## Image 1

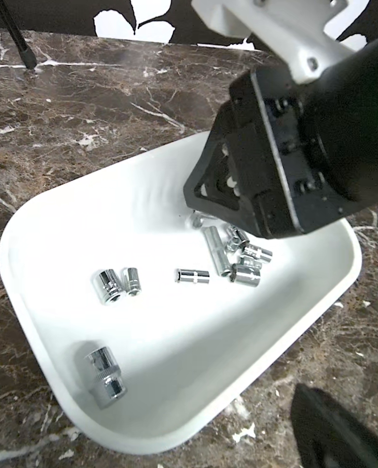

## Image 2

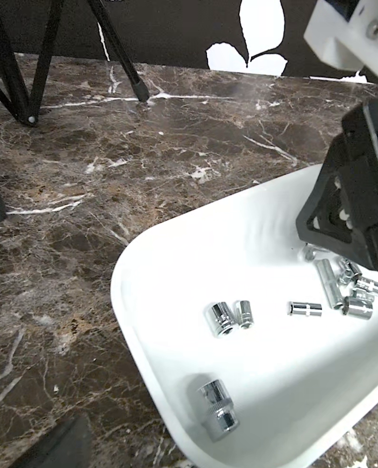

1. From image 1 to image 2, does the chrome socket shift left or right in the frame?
Right.
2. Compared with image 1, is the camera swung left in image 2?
Yes.
